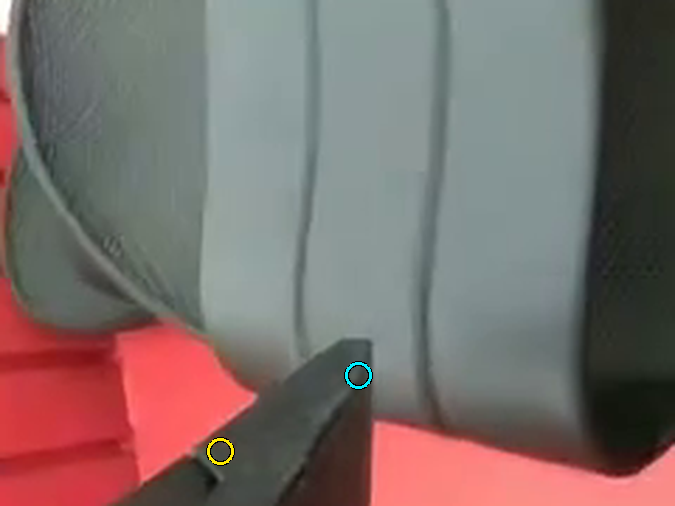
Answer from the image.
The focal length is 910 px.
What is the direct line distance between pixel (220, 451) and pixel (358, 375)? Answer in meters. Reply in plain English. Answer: It comes to 0.021 meters.
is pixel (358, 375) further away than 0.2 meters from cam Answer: No
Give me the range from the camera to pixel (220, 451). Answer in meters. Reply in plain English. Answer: Maybe 0.078 meters.
